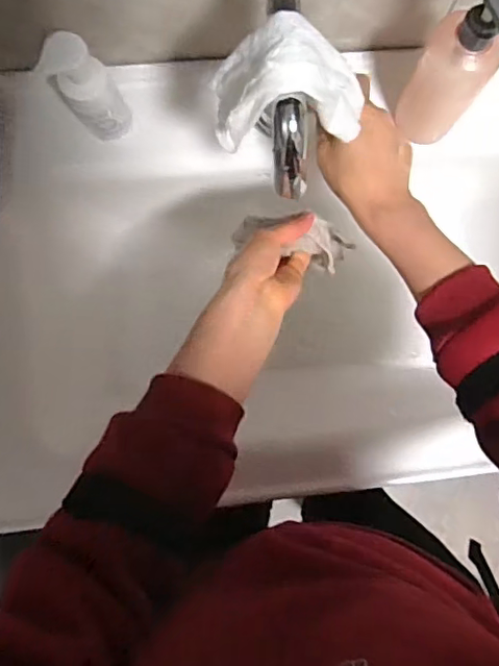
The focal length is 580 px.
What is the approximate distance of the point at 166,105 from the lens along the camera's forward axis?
2.073 ft

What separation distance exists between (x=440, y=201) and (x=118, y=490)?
641 mm

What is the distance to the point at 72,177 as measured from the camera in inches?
25.05

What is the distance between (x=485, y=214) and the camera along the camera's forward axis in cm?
76.8

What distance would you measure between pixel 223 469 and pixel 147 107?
413mm

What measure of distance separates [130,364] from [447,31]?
46.0cm

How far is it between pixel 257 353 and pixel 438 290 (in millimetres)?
143

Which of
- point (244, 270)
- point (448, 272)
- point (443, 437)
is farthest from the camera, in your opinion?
point (443, 437)

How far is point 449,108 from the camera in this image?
1.763 feet

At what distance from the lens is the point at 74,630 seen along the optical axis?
307mm

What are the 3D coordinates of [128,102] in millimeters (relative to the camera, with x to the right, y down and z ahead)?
(-128, -250, 620)

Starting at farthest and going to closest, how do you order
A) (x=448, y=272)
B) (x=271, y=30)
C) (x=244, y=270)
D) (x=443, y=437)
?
(x=443, y=437), (x=244, y=270), (x=448, y=272), (x=271, y=30)

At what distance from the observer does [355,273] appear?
715mm

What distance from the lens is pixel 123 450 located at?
0.39 metres

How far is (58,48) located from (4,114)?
0.564ft

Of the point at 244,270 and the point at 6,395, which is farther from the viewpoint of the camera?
the point at 6,395

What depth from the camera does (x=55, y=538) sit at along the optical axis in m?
0.36

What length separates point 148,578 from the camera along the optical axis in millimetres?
350

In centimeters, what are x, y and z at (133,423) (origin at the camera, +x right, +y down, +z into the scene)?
(-7.4, 5.7, 40.0)

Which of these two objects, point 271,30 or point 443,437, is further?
point 443,437

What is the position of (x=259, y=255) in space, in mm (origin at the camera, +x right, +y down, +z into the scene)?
(10, -66, 477)

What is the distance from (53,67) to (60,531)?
36.1cm

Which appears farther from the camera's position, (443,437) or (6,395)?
(6,395)
